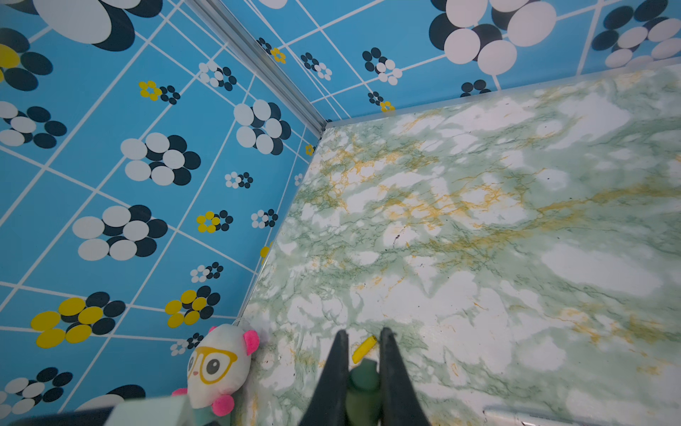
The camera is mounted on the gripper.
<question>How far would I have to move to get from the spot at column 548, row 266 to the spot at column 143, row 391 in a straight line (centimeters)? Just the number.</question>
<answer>69.8</answer>
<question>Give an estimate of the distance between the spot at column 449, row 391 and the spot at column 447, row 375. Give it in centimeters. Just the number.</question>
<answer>1.4</answer>
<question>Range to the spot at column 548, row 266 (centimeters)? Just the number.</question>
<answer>26.0</answer>
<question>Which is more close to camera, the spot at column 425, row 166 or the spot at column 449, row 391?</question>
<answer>spot at column 449, row 391</answer>
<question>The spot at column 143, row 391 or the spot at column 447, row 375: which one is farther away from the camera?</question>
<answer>spot at column 143, row 391</answer>
